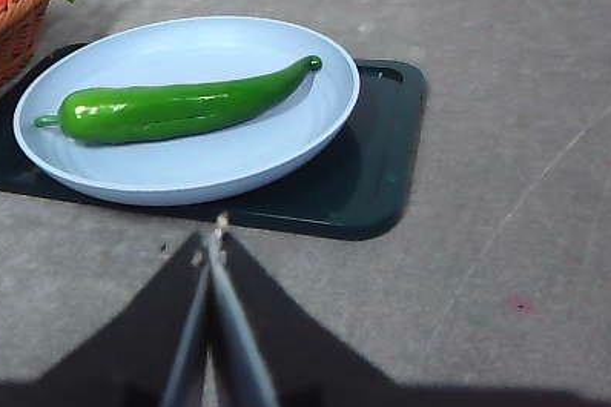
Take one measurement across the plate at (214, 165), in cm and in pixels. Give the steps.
Real span ≈ 18.9 cm
Edges: (13, 128), (359, 94)
Apparent span = √((359 − 13)² + (128 − 94)²) = 348 px
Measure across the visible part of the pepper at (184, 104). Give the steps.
Real span ≈ 15.1 cm
Edges: (39, 126), (294, 89)
Apparent span = √((294 − 39)² + (126 − 89)²) = 258 px
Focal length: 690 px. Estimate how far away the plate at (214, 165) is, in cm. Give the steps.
Distance from the camera = focal length × real span / apparent span = 690 × 18.9 / 348 = 37.5 cm
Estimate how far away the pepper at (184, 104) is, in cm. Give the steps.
Distance from the camera = focal length × real span / apparent span = 690 × 15.1 / 258 = 40.4 cm
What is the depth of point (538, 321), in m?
0.272
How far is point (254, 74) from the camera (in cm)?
44.1
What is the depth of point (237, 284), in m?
0.105
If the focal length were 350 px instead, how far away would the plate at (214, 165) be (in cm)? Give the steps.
Distance from the camera = focal length × real span / apparent span = 350 × 18.9 / 348 = 19.0 cm
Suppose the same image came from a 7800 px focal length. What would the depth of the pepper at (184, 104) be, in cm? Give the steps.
Distance from the camera = focal length × real span / apparent span = 7800 × 15.1 / 258 = 456.5 cm
